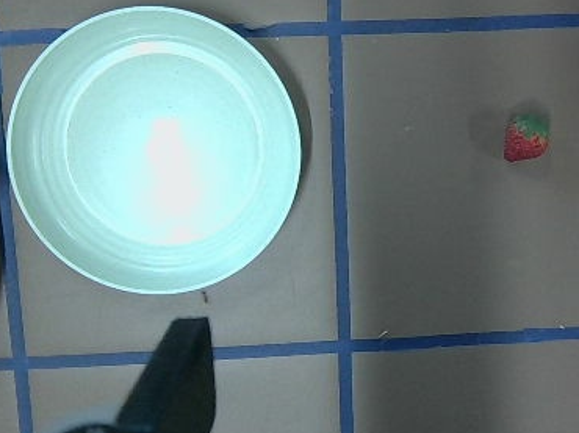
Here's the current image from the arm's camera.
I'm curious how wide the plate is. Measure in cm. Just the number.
19.4
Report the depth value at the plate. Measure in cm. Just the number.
51.4
